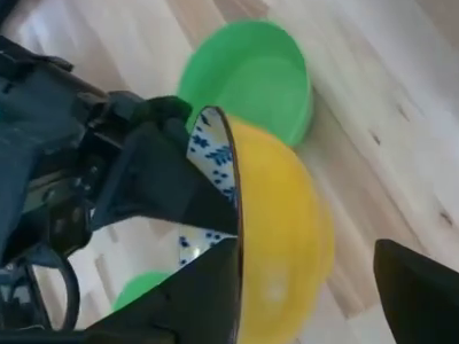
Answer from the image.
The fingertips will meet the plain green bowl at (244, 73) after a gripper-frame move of 4 cm to the left, 4 cm up and 26 cm forward.
